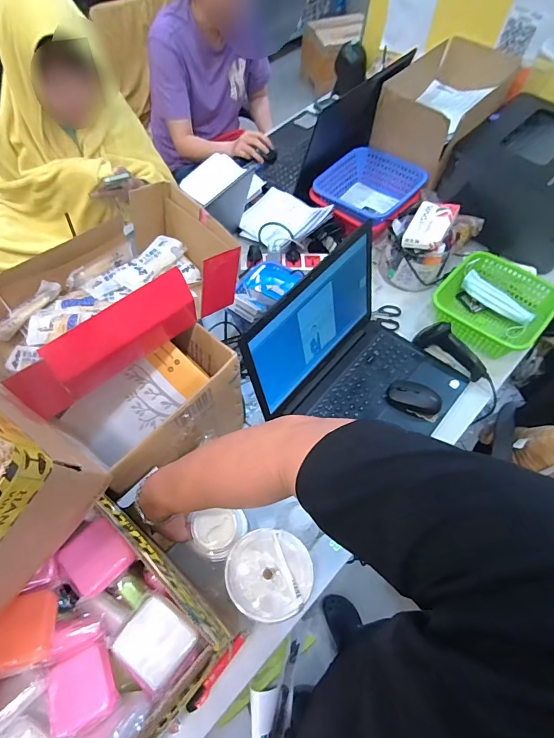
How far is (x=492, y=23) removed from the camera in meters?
1.177

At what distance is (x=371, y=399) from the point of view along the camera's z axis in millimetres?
838

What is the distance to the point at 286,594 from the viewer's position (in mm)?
475

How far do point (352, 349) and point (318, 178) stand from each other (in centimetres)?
48.1

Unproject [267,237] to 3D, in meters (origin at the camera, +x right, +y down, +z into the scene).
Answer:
(-0.028, -0.327, 1.068)

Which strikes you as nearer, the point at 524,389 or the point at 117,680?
the point at 117,680

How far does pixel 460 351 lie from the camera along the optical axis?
0.883 m

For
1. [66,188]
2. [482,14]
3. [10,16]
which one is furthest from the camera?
[482,14]

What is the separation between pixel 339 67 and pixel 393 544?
1.560 m

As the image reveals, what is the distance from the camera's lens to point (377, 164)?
3.737 feet

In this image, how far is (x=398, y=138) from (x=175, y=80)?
72.2 centimetres

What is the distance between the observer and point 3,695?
302 millimetres

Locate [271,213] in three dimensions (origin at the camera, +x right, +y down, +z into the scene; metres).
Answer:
(-0.018, -0.408, 1.131)

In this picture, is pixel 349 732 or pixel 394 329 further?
pixel 394 329

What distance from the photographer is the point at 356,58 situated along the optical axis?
137.8cm

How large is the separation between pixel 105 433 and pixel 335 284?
499 millimetres

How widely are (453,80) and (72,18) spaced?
0.945 m

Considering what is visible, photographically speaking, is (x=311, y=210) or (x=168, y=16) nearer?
(x=311, y=210)

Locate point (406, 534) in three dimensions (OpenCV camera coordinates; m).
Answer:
(0.080, 0.103, 0.240)

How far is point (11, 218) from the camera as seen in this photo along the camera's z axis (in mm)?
1137

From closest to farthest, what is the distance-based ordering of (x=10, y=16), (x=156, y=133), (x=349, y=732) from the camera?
1. (x=349, y=732)
2. (x=10, y=16)
3. (x=156, y=133)

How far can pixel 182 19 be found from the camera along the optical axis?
49.41 inches

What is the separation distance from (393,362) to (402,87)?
90.3 cm
